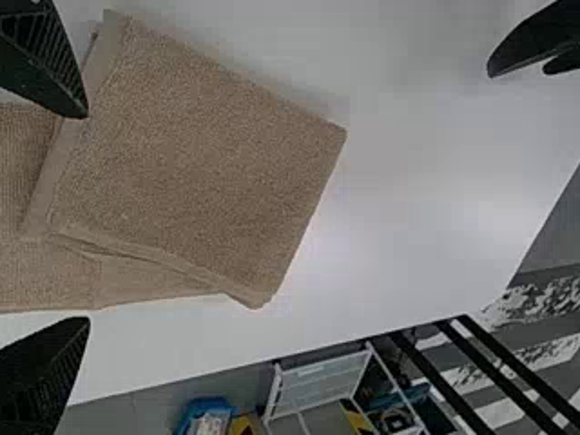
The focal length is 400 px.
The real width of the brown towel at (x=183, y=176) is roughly 0.197 m.
